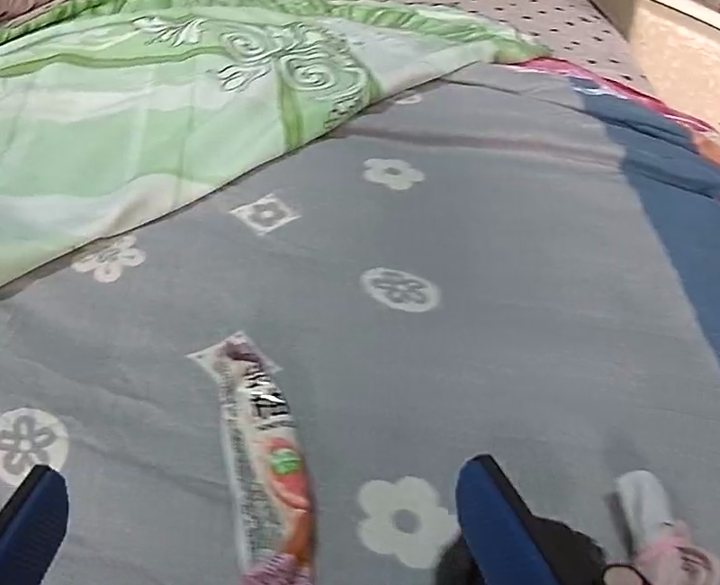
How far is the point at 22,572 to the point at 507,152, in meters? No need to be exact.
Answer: Approx. 0.48m.
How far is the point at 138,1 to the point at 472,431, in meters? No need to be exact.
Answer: Approx. 0.91m.
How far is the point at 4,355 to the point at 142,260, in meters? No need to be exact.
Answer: Approx. 0.11m.
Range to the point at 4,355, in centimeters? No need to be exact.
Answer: Approx. 27cm.
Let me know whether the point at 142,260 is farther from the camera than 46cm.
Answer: No.
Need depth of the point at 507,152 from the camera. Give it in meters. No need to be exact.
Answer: Approx. 0.48m.
